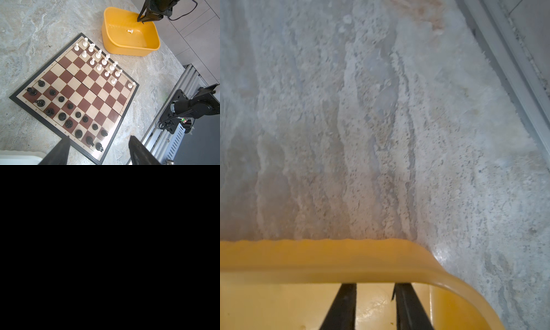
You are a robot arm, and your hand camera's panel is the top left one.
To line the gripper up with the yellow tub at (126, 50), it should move 4.2 inches right and 2.0 inches up.
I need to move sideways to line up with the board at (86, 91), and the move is 1.5 inches left.
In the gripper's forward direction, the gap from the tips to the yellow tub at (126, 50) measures 12.0 inches.
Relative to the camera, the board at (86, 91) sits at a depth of 11.5 inches.
